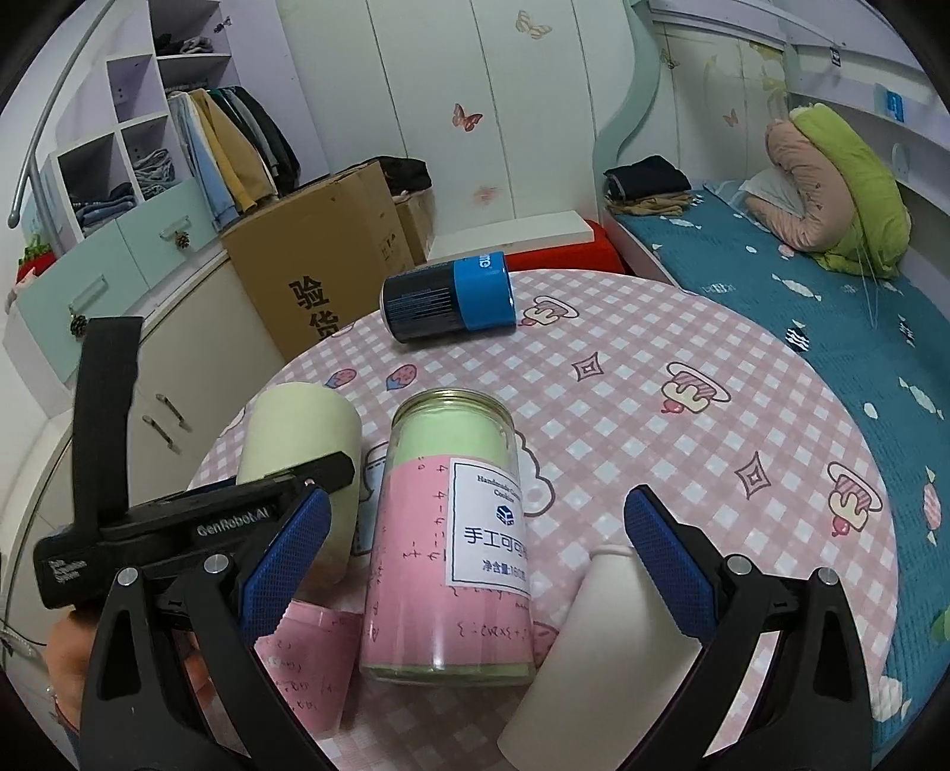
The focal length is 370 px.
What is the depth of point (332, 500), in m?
0.168
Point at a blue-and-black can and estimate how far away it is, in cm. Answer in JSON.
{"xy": [460, 295], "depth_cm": 29.0}
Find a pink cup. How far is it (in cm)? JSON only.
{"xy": [308, 657], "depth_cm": 10.8}
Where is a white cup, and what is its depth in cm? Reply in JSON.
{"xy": [618, 659], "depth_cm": 8.3}
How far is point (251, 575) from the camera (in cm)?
6.0
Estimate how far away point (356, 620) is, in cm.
13.6
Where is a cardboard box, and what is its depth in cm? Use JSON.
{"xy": [414, 207], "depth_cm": 123.7}
